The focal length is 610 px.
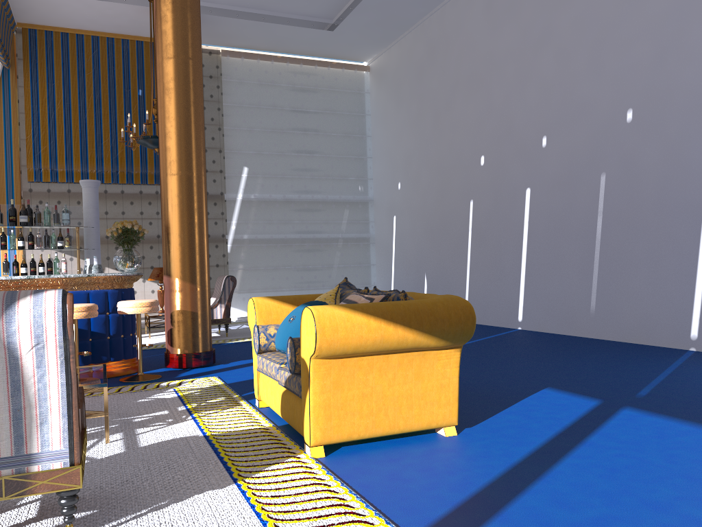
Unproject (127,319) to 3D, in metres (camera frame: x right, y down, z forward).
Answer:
(-2.48, 0.52, 6.37)

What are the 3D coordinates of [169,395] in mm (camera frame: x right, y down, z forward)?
(-1642, 1060, 5137)

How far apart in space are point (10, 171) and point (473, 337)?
9.12m

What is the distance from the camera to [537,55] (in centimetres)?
886

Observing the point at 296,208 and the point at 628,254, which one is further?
the point at 296,208

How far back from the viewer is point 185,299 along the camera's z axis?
21.6 ft

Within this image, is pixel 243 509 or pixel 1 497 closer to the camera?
pixel 1 497

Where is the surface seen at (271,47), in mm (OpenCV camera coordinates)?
(-2007, -4788, 13112)

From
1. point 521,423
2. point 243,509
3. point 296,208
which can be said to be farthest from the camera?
point 296,208

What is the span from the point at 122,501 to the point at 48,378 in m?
0.85

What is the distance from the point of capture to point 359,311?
3295 mm

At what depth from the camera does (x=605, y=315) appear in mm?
7822

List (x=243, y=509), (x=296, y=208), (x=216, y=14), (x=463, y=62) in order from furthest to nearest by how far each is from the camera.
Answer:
(x=296, y=208), (x=216, y=14), (x=463, y=62), (x=243, y=509)

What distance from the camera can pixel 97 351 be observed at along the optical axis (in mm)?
6099

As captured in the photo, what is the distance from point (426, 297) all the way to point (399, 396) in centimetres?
66

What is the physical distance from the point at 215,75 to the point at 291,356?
1091 cm

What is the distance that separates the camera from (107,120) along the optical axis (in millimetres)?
11996

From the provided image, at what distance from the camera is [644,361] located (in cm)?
606

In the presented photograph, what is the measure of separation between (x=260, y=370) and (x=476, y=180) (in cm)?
692

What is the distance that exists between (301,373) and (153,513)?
3.51ft

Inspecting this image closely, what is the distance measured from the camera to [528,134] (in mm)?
9099

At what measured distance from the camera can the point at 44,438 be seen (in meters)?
2.24

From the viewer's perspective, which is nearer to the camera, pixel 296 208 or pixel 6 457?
pixel 6 457
